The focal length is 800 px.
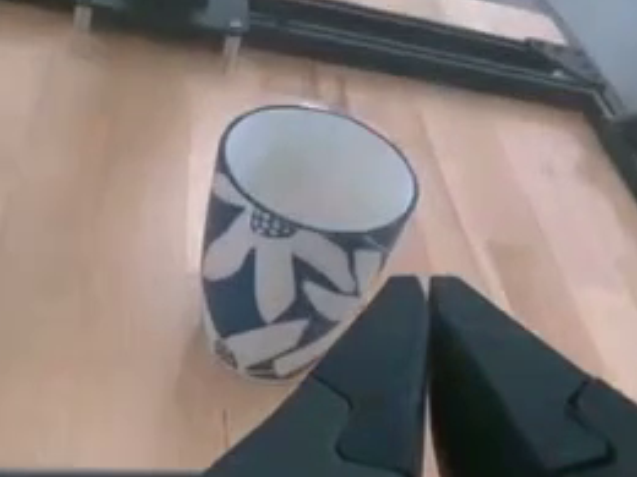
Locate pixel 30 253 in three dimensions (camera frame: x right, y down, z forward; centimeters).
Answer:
(-14.2, 0.7, 39.8)

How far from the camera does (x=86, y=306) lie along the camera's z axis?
382 mm

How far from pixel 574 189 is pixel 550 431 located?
0.549 metres

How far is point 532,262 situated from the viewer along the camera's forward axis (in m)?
0.504

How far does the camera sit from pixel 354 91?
60.5 cm

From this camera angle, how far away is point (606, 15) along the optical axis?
12.053ft

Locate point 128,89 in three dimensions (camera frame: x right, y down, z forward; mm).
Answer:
(-125, -100, 525)

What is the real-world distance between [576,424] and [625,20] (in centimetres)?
407.8

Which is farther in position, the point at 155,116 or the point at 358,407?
the point at 155,116

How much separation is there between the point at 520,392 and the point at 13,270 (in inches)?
13.93

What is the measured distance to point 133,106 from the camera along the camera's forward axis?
513mm

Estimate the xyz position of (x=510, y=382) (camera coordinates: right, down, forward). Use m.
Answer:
(0.019, 0.014, 0.076)

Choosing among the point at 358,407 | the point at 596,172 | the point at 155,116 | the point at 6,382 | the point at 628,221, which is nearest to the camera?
the point at 358,407

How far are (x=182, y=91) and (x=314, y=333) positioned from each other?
0.257 m

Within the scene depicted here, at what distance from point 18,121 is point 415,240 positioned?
0.814 ft

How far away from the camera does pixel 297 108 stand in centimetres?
35.8

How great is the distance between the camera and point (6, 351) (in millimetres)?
352

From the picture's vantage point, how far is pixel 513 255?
0.505m

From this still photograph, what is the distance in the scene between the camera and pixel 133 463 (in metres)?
0.330

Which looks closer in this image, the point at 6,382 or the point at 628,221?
the point at 6,382

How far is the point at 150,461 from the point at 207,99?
28.0 centimetres

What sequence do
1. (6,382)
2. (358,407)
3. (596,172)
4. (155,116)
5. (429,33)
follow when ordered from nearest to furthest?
(358,407), (6,382), (155,116), (596,172), (429,33)

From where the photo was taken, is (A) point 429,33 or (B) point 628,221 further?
(A) point 429,33
